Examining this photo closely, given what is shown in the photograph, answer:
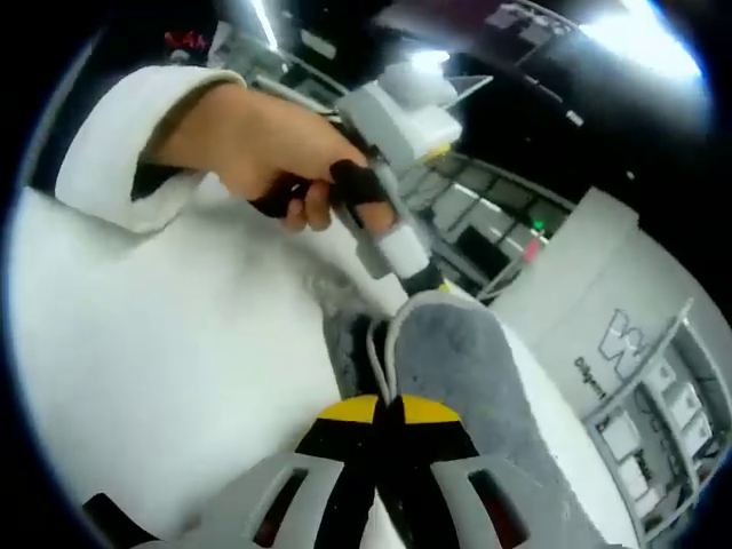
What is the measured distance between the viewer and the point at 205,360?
0.077 m

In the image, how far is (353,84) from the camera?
3753 millimetres

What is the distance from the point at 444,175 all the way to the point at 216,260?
5.514m

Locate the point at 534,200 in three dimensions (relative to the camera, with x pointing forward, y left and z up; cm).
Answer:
(316.6, -244.3, 134.6)

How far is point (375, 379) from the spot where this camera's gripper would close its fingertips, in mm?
15

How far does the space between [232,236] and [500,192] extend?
4.482 metres

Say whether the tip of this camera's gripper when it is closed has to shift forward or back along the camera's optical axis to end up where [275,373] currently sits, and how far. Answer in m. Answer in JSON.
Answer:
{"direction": "back", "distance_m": 0.028}

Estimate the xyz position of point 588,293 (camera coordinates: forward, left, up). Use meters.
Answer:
(1.805, -2.095, -0.087)

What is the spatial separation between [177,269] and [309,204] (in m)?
0.089

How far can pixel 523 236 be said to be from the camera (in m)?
3.195

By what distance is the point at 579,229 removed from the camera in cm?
193.1

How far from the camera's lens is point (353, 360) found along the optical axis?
0.141 m

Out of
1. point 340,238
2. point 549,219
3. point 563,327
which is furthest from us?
point 549,219

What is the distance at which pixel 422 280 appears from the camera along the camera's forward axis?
160mm

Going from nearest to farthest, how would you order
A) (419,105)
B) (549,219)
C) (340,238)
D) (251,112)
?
1. (251,112)
2. (419,105)
3. (340,238)
4. (549,219)

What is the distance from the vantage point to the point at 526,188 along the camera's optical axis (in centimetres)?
332.4

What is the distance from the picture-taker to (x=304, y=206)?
14.9 cm

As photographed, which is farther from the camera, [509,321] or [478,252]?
[478,252]

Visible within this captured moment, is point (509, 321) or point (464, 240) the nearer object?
point (509, 321)

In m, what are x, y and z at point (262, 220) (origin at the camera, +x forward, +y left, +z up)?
(0.201, 0.111, 0.060)

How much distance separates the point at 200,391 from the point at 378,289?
204 mm

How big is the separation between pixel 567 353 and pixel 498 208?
271.5cm

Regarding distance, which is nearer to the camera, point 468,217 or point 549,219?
point 549,219

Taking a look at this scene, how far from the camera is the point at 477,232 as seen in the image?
3541mm

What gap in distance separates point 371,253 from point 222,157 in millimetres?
114

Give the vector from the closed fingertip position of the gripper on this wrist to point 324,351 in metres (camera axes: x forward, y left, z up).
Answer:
(0.007, 0.045, 0.017)

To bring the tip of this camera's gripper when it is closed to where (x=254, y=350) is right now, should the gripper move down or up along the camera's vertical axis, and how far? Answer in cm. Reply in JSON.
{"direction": "up", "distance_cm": 2.4}
